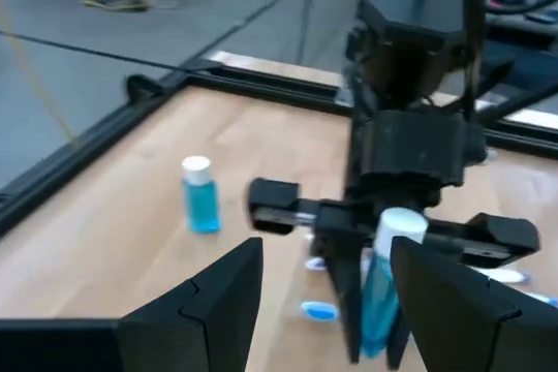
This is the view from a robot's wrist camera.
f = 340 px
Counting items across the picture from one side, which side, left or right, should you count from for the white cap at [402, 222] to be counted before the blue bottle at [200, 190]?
right
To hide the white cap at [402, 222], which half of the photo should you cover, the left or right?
right
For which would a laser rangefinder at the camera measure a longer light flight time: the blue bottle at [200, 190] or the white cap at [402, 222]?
the blue bottle
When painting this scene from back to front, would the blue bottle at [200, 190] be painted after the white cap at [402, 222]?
no
